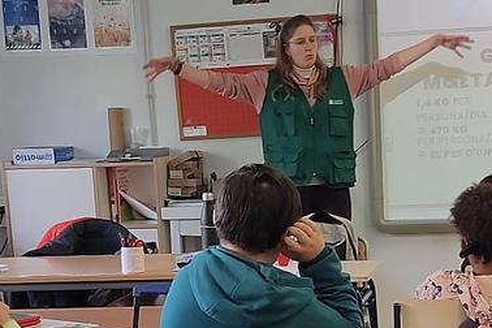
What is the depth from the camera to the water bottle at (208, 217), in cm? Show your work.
Edge pixels: (207, 192), (209, 246)
Real size across the line of sight ≈ 23.5 cm
Size in pixels = √((209 − 207)² + (246 − 192)²) = 54 px
Focal length ≈ 970 px
Depth = focal length × real size ÷ size in pixels = 970 × 23.5 ÷ 54 = 422.1 cm
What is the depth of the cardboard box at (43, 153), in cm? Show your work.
Edge pixels: (12, 156), (74, 153)
Real size across the line of sight ≈ 33.2 cm
Size in pixels = √((74 − 12)² + (156 − 153)²) = 62 px
Depth = focal length × real size ÷ size in pixels = 970 × 33.2 ÷ 62 = 519.4 cm
